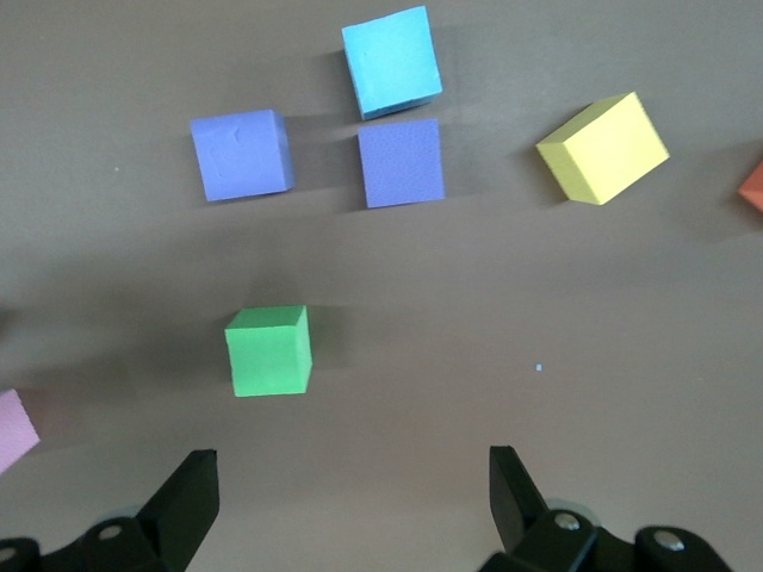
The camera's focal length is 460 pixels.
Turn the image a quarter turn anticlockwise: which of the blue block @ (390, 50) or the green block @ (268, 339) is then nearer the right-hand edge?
the green block
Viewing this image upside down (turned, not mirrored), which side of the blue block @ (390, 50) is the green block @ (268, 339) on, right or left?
right
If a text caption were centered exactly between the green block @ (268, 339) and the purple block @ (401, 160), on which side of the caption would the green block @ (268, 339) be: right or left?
left
